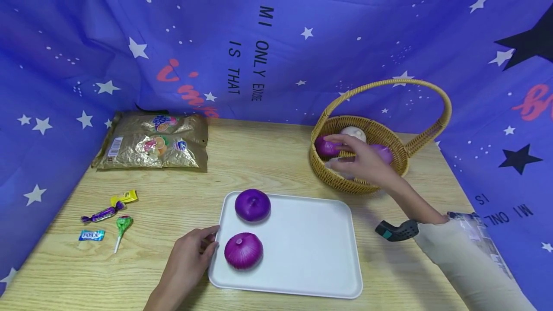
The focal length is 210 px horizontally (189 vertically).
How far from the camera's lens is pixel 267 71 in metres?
0.454

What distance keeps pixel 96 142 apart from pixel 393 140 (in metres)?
0.806

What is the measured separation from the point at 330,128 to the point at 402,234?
386 millimetres

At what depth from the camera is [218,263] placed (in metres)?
0.426

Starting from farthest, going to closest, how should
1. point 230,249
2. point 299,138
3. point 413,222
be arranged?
point 299,138 → point 230,249 → point 413,222

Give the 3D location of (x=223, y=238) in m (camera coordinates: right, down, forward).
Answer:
(-0.094, 0.197, 0.456)

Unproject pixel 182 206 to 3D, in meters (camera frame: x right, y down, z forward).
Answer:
(-0.201, 0.134, 0.502)

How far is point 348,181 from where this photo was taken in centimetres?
49.6

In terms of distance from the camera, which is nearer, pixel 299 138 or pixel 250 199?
pixel 250 199

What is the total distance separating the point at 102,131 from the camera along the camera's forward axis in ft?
1.885

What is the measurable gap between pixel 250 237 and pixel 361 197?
309 mm

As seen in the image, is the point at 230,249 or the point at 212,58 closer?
the point at 230,249

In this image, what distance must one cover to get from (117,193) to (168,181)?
112mm

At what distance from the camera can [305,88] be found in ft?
1.736

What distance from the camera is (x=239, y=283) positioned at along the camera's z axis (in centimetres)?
40.5

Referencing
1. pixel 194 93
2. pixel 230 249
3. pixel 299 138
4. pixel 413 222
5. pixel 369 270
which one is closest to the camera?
pixel 413 222

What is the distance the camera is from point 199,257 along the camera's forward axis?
1.219 ft

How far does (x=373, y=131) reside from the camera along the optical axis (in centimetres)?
63.2

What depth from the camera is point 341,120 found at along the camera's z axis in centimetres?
63.4

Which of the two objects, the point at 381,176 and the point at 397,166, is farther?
the point at 397,166

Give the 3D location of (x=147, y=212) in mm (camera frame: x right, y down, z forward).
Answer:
(-274, 145, 485)

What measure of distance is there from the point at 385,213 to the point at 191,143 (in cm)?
53.1

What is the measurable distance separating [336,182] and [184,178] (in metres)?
0.380
